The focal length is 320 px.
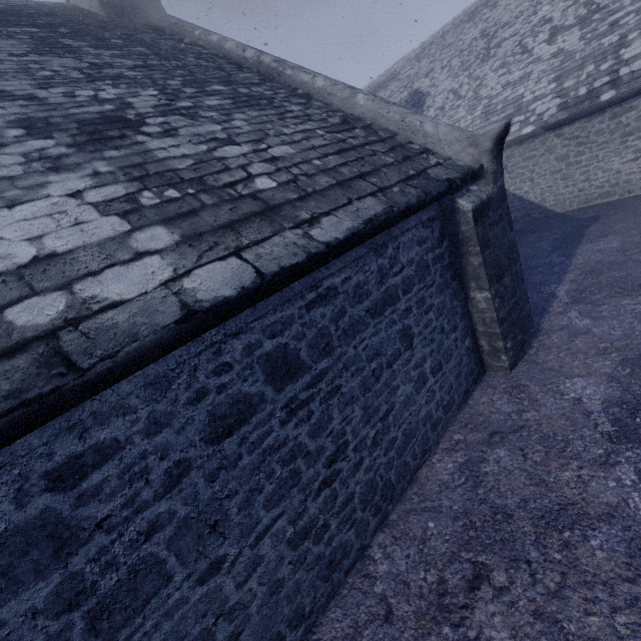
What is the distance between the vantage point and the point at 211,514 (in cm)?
224

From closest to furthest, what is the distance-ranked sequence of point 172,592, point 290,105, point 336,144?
point 172,592 → point 336,144 → point 290,105

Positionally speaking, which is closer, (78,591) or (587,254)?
(78,591)

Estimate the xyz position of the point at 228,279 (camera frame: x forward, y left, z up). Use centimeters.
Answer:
(223, 64, 28)

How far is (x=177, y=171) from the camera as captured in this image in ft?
10.2

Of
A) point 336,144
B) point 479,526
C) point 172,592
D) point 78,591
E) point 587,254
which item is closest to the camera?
point 78,591

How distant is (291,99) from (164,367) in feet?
16.1

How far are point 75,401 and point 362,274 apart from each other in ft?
8.11

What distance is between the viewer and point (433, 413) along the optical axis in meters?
4.02

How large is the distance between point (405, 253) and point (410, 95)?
55.7 ft

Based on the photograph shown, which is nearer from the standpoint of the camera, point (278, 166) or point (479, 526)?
point (479, 526)

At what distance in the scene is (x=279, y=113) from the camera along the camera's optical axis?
4609 millimetres

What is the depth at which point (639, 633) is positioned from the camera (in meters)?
2.05

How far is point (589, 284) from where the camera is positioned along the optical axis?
612 cm

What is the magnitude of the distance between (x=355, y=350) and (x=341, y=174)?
202 cm

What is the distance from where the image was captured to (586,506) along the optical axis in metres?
2.81

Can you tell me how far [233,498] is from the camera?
234 cm

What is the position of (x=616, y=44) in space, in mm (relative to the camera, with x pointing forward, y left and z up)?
(9477, -8751, 8159)

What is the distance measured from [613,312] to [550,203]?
826 cm

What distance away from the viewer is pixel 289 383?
8.75 ft

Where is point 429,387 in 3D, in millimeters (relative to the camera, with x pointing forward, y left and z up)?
(3971, -1346, -825)

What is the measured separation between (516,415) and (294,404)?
118 inches

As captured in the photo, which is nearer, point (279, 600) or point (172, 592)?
point (172, 592)
